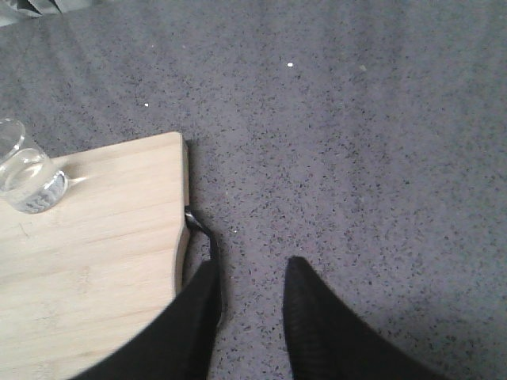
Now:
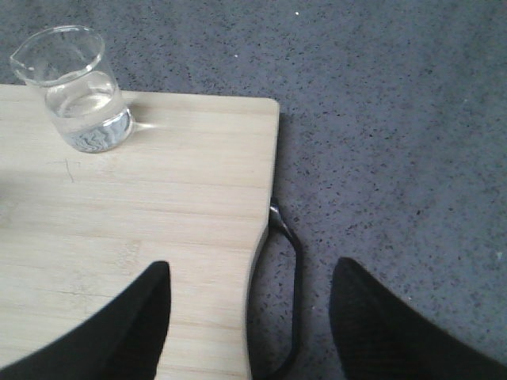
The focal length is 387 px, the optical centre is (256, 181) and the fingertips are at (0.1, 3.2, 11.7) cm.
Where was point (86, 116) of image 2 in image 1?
[25, 184]
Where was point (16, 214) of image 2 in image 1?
out of view
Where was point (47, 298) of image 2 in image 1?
[25, 327]
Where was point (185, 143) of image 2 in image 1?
[112, 184]
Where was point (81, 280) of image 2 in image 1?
[48, 307]
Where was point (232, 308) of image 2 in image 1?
[164, 293]
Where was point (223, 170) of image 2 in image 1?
[144, 196]
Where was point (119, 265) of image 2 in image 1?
[75, 288]
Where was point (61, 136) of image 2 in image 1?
[12, 207]
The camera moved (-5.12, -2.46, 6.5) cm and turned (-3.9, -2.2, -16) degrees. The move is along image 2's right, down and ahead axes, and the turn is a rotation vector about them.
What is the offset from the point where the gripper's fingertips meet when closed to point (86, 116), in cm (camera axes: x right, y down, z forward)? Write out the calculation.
In image 1: (25, 184)
Lens distortion: small
Corrected for the turn = (25, 184) rotated by (3.9, 2.2, 16) degrees = (55, 97)
Shift in x = 55 - 86 = -31 px
Pixels from centre = 55 - 256 = -201 px
Depth = (focal length · move right - pixels from centre · move ahead) / shift = (387 · (-5.12) - (-201) · 6.5) / (-31) = (-1981.44 - (-1306.5)) / (-31) = -674.94 / (-31) = 21.8 cm
Right of the camera = (x - centre x) · depth / focal length = (86 - 256) · 21.8 / 387 = -9.6 cm
Down from the camera = (y - centre y) · depth / focal length = (116 - 181) · 21.8 / 387 = -3.7 cm
Offset = (right, down, depth) - fingertips = (-9.6, -3.7, 21.8) - (0.1, 3.2, 11.7) = (-9.7, -6.9, 10.1) cm
Between the fingers? no
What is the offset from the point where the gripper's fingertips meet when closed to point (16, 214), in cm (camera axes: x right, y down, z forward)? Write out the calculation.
In image 1: out of view, so can't triangulate
Depth ≈ 22.3 cm
Right of the camera = (x - centre x) · depth / focal length = (16 - 256) · 22.3 / 387 = -13.8 cm
Down from the camera = (y - centre y) · depth / focal length = (214 - 181) · 22.3 / 387 = 1.9 cm
Offset = (right, down, depth) - fingertips = (-13.8, 1.9, 22.3) - (0.1, 3.2, 11.7) = (-13.9, -1.3, 10.6) cm
Between the fingers? no
